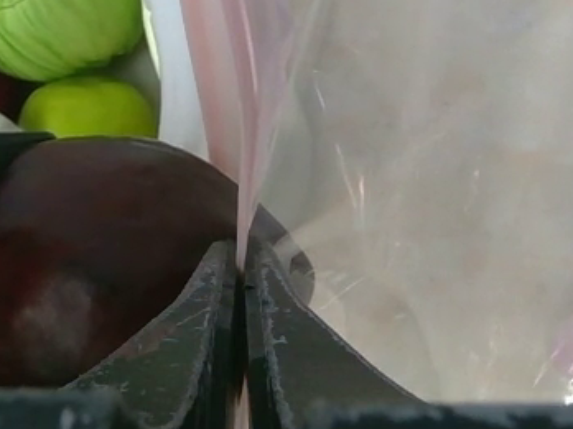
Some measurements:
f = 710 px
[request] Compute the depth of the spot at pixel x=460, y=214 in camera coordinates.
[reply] Estimated at 32.2 cm.
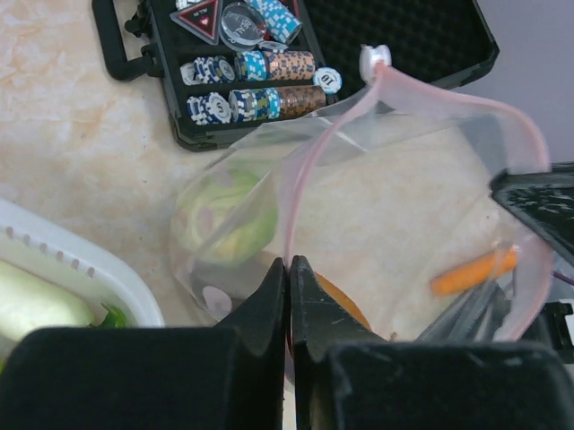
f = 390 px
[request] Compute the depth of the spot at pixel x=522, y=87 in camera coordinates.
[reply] Estimated at 63.2 cm.
